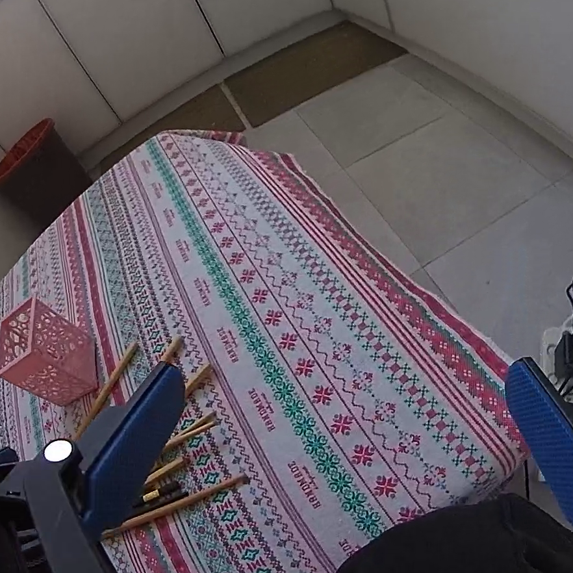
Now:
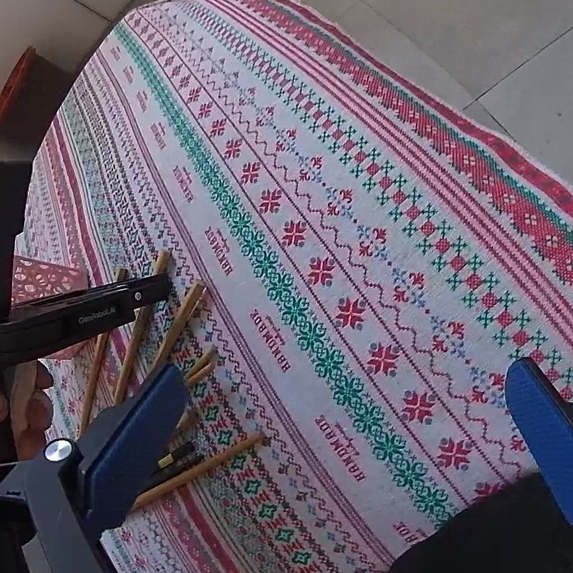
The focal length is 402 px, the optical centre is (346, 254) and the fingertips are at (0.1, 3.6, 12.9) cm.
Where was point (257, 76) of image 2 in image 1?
[271, 228]
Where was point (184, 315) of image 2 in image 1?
[190, 387]
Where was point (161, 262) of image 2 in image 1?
[174, 345]
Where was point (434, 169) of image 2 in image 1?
[386, 311]
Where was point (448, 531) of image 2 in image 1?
[382, 540]
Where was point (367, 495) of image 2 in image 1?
[321, 519]
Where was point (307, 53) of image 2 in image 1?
[310, 219]
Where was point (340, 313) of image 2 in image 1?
[315, 394]
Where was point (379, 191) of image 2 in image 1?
[349, 321]
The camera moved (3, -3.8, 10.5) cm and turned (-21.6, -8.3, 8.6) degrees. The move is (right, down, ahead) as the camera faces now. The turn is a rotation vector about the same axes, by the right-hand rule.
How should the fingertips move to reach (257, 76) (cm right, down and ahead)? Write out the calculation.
Same point in image 1: (271, 228)
Lens distortion: too large to triangulate
Depth by eye ≈ 25.5 cm
Right of the camera ≈ -6.2 cm
Down from the camera ≈ -12.4 cm
From the fingertips = (right, down, depth) − fingertips = (-6.2, -12.4, 25.5) − (0.1, 3.6, 12.9) = (-6.3, -16.0, 12.6) cm
Between the fingers? no
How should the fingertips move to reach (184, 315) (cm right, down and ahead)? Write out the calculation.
Same point in image 1: (190, 387)
Lens distortion: significant, but it mostly cancels in the depth
Corrected for the turn = (190, 387) rotated by (21.6, 8.3, -8.6) degrees = (269, 244)
Disparity in x = 269 − 184 = 85 px
Pixels from centre = 269 − 346 = -77 px
Depth = (focal length × move right − pixels from centre × move ahead) ÷ disparity = (402 × 3 − (-77) × 10.5) ÷ 85 = (1206 − (-808.5)) ÷ 85 = 2014.5 ÷ 85 = 23.7 cm
Right of the camera ≈ -10.3 cm
Down from the camera ≈ 3.9 cm
From the fingertips = (right, down, depth) − fingertips = (-10.3, 3.9, 23.7) − (0.1, 3.6, 12.9) = (-10.4, 0.3, 10.8) cm
Between the fingers? no
